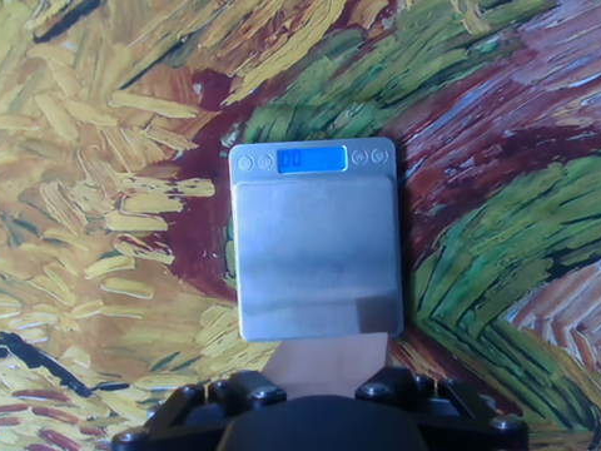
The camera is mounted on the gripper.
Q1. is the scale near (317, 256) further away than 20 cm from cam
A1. yes

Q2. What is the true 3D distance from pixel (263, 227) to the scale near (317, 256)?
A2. 3.7 cm

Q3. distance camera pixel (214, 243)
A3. 36.1 cm

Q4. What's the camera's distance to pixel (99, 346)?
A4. 37.1 cm

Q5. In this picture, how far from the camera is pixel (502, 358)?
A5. 34.6 cm

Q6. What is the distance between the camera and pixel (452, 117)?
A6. 33.7 cm

